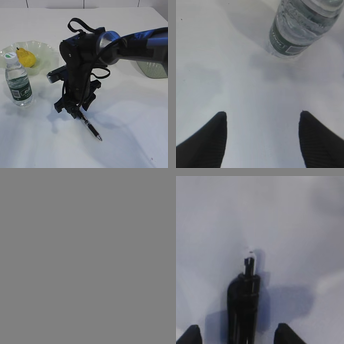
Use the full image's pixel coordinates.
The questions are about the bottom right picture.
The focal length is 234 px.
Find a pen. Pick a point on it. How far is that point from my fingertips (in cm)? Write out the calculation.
Where the fingertips would meet: at (236, 331), depth ≈ 12.1 cm
Pen: at (242, 320), depth ≈ 11.8 cm
Forward = object depth − fingertip depth = 11.8 − 12.1 = -0.3 cm
Right of the fingertips ≈ 0.3 cm
Down from the fingertips ≈ -0.6 cm
Straight-line distance = √(forward² + right² + down²) = √((-0.3)² + 0.3² + (-0.6)²) = 0.7 cm
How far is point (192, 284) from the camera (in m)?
0.12
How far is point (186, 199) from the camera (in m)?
0.11
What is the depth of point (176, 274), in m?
0.12
